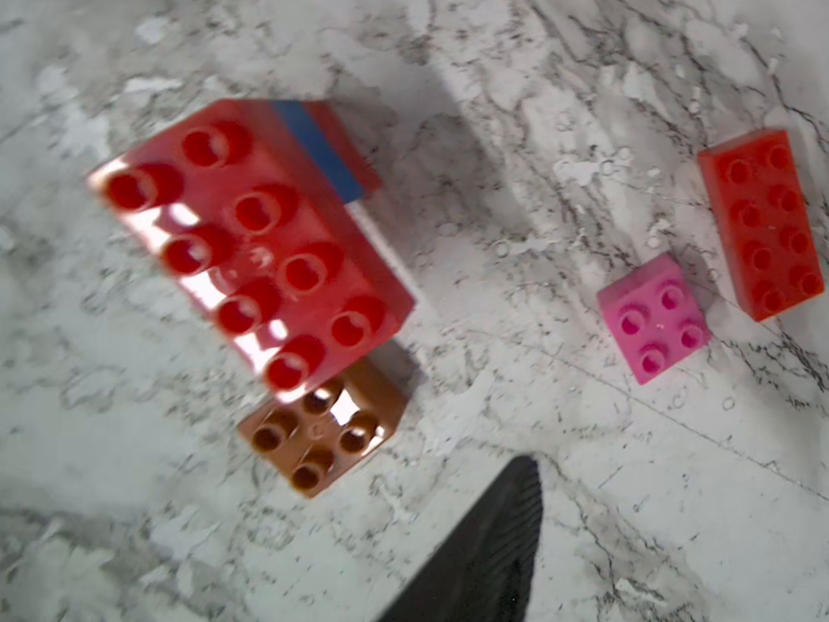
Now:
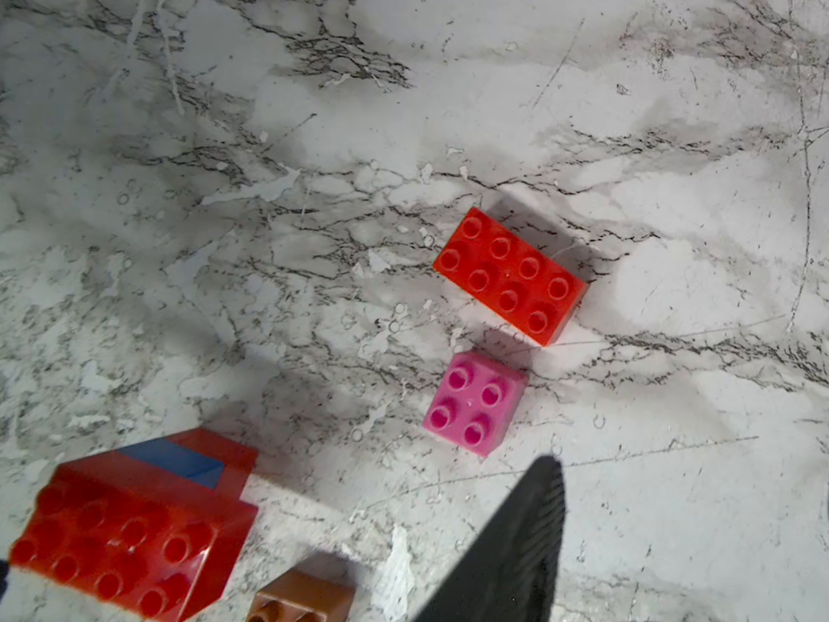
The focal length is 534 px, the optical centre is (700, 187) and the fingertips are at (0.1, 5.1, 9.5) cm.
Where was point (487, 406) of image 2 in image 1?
[678, 344]
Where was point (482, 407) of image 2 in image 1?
[671, 339]
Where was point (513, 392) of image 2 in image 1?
[702, 342]
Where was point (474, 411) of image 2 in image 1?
[659, 335]
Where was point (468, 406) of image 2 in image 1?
[657, 327]
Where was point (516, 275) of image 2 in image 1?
[782, 239]
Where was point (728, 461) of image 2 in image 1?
[799, 506]
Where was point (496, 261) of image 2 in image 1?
[776, 210]
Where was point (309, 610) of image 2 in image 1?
[368, 409]
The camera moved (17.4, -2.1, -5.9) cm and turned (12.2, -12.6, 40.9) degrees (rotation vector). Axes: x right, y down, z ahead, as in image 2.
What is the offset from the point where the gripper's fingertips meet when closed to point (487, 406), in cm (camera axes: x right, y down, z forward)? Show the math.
Same point in image 1: (678, 344)
Lens distortion: small
Without the rotation = (678, 344) rotated by (-12.2, 12.6, -40.9) degrees = (956, 406)
Shift in x = 956 - 487 = 469 px
Pixels from centre = 956 - 700 = 256 px
Depth = (focal length · move right - pixels from centre · move ahead) / shift = (534 · 17.4 - 256 · (-5.9)) / 469 = (9291.6 - (-1510.4)) / 469 = 10802 / 469 = 23.0 cm
Right of the camera ≈ -9.2 cm
Down from the camera ≈ 8.8 cm
Offset = (right, down, depth) - fingertips = (-9.2, 8.8, 23.0) - (0.1, 5.1, 9.5) = (-9.3, 3.7, 13.5) cm
Is that point where the fingertips would close? no
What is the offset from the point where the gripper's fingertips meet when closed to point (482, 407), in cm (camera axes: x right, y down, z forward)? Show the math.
Same point in image 1: (671, 339)
Lens distortion: small
Without the rotation = (671, 339) rotated by (-12.2, 12.6, -40.9) degrees = (946, 406)
Shift in x = 946 - 482 = 464 px
Pixels from centre = 946 - 700 = 246 px
Depth = (focal length · move right - pixels from centre · move ahead) / shift = (534 · 17.4 - 246 · (-5.9)) / 464 = (9291.6 - (-1451.4)) / 464 = 10743 / 464 = 23.2 cm
Right of the camera ≈ -9.4 cm
Down from the camera ≈ 8.9 cm
Offset = (right, down, depth) - fingertips = (-9.4, 8.9, 23.2) - (0.1, 5.1, 9.5) = (-9.5, 3.8, 13.7) cm
Is that point where the fingertips would close? no
